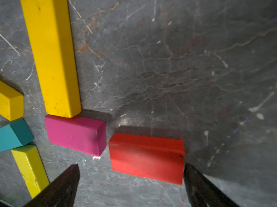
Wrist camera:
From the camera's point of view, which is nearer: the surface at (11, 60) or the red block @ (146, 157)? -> Closer: the red block @ (146, 157)
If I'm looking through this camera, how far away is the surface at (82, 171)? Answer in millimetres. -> Looks like 142 millimetres.
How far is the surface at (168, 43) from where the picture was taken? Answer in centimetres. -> Approximately 7.8 centimetres.
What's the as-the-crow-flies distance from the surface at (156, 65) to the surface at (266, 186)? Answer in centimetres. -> Close to 11.6 centimetres.
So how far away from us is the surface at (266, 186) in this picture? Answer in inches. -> Approximately 3.5 inches.
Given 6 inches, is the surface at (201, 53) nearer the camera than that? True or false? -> true
